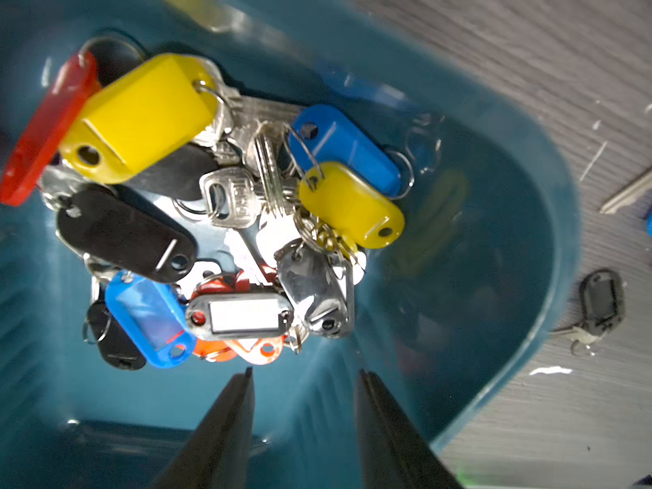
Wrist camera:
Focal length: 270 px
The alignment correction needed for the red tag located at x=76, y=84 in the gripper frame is 6.2 centimetres left and 8.9 centimetres up.
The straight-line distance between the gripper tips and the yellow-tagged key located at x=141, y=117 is 9.6 centimetres.
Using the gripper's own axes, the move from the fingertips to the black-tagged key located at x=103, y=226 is 7.0 centimetres left, 4.7 centimetres up and 2.7 centimetres forward.
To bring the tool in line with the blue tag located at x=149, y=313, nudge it left.
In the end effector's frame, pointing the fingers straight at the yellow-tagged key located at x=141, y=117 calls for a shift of 4.6 centimetres left and 8.1 centimetres up.
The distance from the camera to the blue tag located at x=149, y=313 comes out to 11.8 centimetres.
